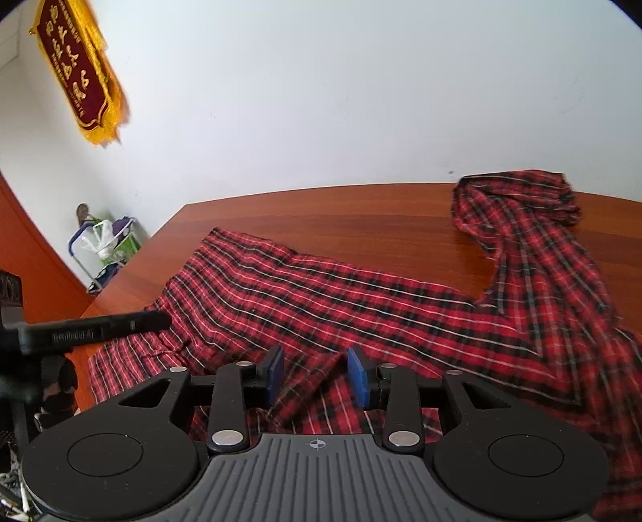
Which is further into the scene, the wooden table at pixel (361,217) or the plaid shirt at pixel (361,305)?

the wooden table

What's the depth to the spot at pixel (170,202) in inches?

41.8 inches

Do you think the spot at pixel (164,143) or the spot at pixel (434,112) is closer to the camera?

the spot at pixel (434,112)

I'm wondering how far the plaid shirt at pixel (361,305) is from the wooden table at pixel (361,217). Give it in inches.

7.4 inches

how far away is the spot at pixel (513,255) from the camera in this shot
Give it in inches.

10.0 inches

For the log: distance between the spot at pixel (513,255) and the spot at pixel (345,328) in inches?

7.8 inches

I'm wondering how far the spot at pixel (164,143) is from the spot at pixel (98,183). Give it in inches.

39.1 inches

